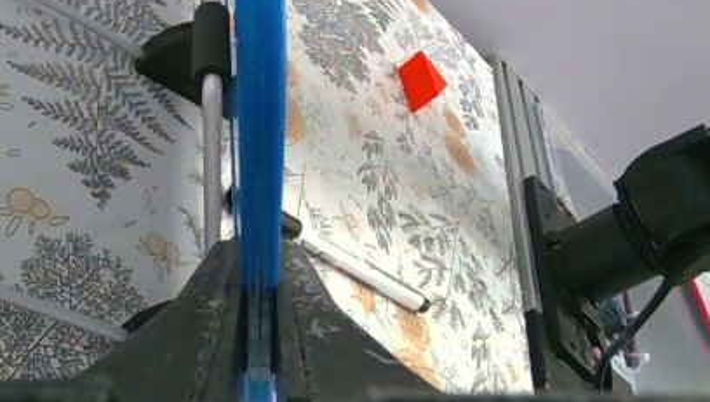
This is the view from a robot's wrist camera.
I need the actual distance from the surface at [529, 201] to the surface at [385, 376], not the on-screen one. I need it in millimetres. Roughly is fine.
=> The 3D distance between the surface at [529, 201] and the surface at [385, 376] comes to 591mm.
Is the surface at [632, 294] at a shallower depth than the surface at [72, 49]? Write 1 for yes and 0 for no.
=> 0
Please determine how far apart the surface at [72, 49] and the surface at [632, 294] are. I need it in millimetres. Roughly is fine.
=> Measured point to point, the surface at [72, 49] and the surface at [632, 294] are 589mm apart.
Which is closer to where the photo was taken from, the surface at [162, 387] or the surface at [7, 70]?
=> Looking at the surface at [162, 387] and the surface at [7, 70], what sits nearer the lens is the surface at [162, 387].
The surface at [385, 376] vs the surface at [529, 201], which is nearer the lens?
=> Between the surface at [385, 376] and the surface at [529, 201], the one that comes first in depth is the surface at [385, 376].
